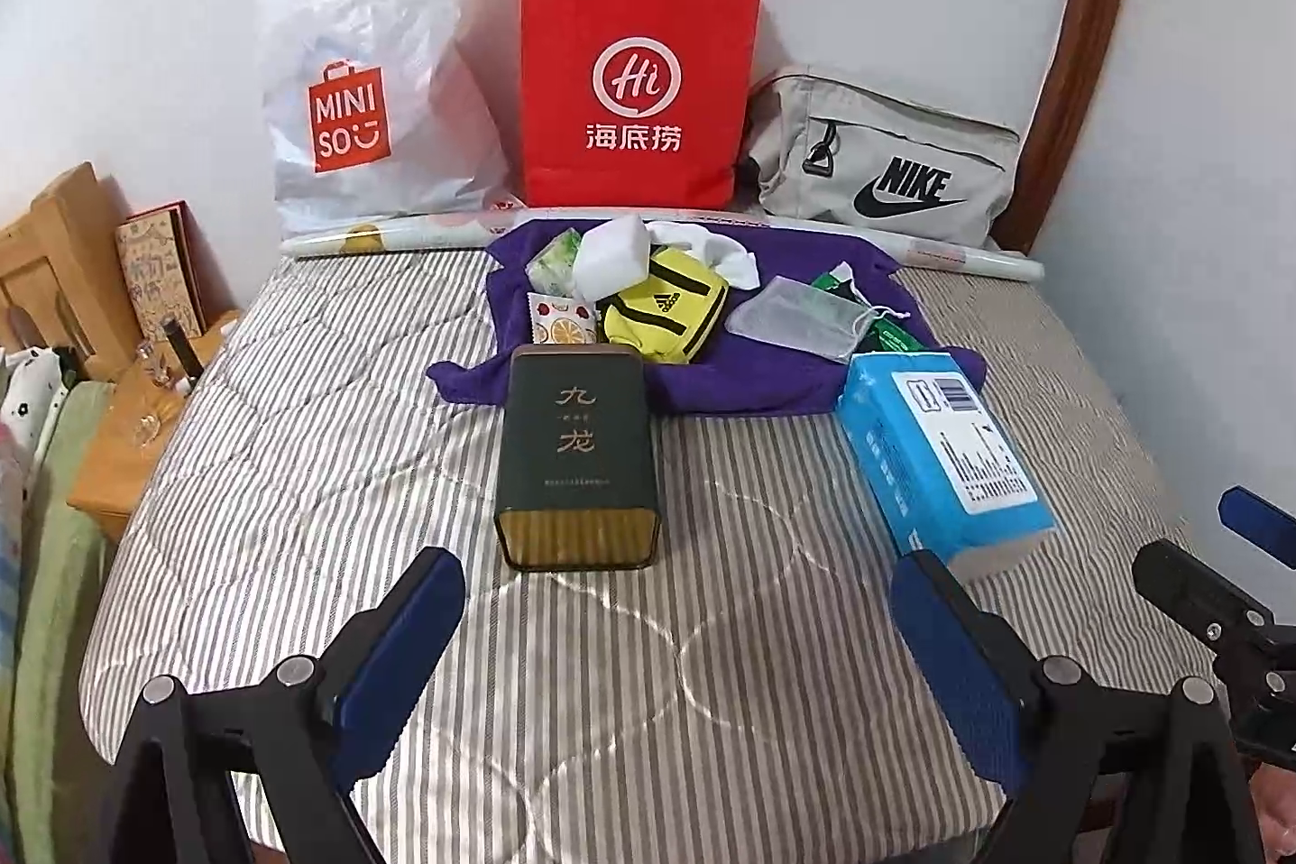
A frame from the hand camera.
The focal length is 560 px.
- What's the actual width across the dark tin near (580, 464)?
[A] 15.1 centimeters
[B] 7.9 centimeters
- [B] 7.9 centimeters
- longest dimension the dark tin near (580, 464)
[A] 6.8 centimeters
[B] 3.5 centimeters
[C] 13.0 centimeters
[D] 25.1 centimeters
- [C] 13.0 centimeters
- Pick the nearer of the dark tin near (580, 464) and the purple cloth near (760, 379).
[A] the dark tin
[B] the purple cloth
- [A] the dark tin
